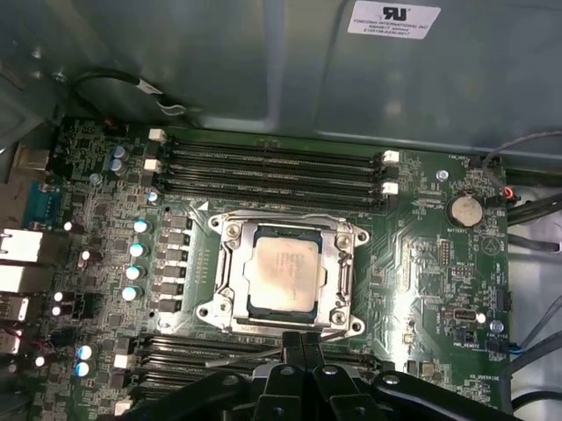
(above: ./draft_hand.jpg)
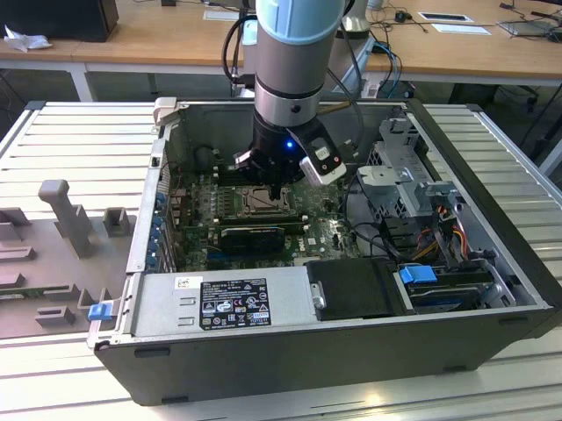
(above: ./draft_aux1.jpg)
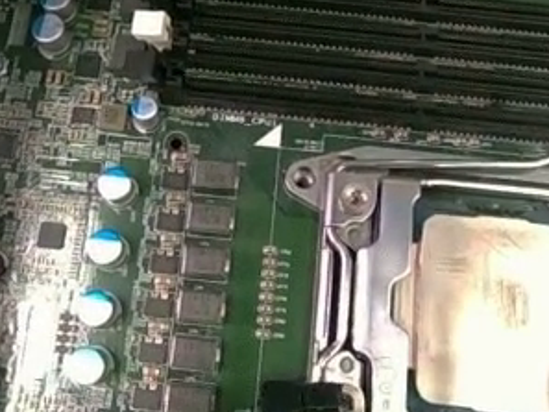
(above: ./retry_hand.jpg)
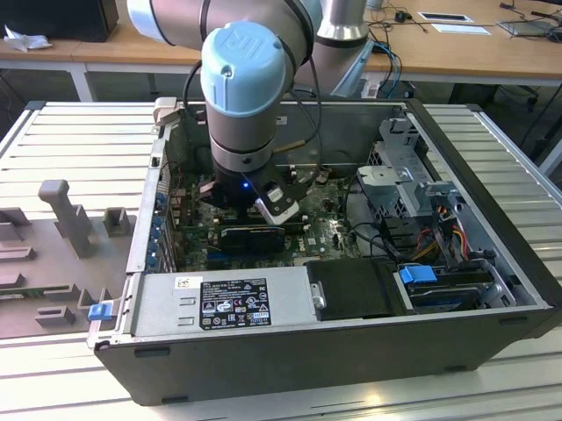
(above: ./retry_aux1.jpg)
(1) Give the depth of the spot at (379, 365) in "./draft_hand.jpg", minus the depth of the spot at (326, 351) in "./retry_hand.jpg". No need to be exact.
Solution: 3 cm
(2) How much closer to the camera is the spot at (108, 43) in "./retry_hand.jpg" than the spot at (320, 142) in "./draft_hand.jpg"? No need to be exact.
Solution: 5 cm
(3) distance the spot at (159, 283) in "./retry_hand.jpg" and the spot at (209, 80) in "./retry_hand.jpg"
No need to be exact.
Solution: 5 cm
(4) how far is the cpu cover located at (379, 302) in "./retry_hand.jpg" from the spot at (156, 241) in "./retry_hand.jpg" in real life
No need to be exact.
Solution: 5 cm
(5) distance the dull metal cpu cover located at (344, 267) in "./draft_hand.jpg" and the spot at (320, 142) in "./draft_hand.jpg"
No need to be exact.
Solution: 8 cm
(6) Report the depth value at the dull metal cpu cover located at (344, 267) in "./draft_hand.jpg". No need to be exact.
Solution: 21 cm
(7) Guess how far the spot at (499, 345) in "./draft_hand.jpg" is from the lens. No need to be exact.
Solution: 21 cm
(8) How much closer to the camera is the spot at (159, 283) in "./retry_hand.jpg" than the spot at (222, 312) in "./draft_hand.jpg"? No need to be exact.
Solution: 3 cm
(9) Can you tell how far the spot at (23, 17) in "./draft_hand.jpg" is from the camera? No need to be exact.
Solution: 15 cm
